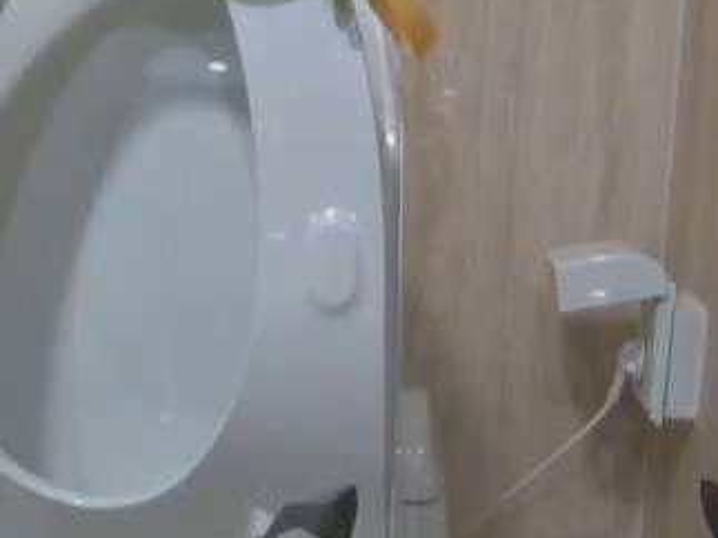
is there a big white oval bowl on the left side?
yes, there is

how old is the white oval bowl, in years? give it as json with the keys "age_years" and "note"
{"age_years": null, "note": "can't tell the age from a photo"}

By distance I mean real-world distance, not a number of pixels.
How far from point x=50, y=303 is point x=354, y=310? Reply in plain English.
Best guess: 25 cm.

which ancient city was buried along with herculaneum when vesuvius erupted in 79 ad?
pompeii was buried in that eruption.

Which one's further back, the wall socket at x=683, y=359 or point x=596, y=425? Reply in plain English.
Point x=596, y=425 lies farther out.

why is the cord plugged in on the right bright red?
it isn't red, it's white

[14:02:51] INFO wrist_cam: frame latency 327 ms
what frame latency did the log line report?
327 ms

